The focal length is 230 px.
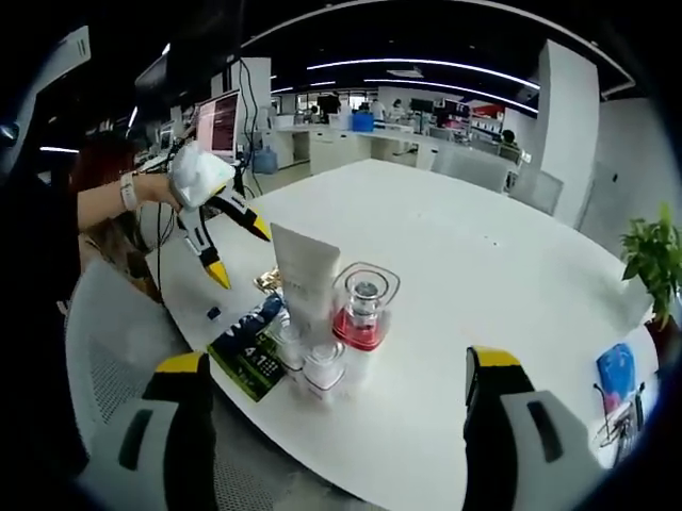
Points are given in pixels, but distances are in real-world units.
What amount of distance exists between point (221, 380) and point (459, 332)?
33.5 cm

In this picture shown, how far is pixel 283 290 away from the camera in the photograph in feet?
0.59

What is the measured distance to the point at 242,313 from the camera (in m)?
0.32

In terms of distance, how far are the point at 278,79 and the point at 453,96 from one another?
4.44 metres

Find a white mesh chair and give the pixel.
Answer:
(107, 351)

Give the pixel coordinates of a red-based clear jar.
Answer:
(362,309)

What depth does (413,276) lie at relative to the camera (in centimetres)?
38.9

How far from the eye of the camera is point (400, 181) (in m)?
0.84

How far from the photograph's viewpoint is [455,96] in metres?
3.84

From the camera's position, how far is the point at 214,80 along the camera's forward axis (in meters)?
3.05

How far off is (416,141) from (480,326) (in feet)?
8.02

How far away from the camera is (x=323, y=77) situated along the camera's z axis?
14.731 feet

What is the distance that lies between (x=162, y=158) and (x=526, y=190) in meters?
2.59

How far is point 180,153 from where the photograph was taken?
0.19 metres

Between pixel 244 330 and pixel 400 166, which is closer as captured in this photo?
pixel 244 330

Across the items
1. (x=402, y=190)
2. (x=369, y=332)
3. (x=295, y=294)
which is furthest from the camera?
(x=402, y=190)

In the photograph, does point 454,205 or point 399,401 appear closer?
point 399,401

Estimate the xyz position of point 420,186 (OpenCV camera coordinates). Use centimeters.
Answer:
(31.2, -26.2, 79.8)

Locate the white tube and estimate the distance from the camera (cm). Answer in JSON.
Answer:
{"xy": [304, 277], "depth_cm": 15.6}

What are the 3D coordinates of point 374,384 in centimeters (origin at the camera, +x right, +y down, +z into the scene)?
(4.1, 15.3, 23.0)
